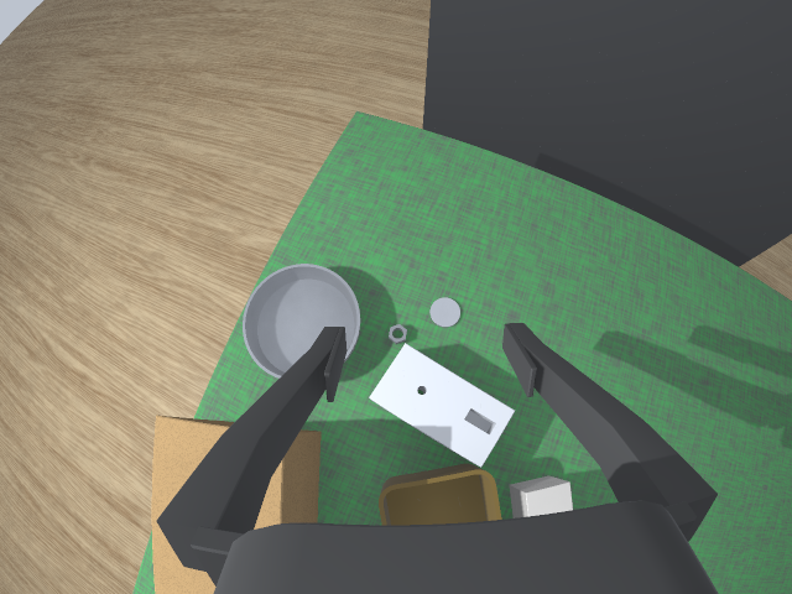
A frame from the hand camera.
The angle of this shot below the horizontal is 72 deg.
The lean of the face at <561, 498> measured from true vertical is 90 deg.
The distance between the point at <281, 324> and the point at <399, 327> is 0.093 m.
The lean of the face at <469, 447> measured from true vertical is 90 deg.
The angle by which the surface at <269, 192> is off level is 0 deg.
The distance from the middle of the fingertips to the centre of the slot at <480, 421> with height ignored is 0.057 m.
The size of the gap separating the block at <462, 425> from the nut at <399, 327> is 0.007 m.
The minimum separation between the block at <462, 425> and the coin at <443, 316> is 0.031 m.
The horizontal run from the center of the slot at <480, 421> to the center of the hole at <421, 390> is 0.045 m.
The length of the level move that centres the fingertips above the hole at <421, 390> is 0.016 m.
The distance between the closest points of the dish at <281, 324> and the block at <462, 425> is 0.030 m.
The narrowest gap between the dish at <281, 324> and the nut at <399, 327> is 0.022 m.
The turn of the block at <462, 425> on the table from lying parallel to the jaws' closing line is 34 deg.
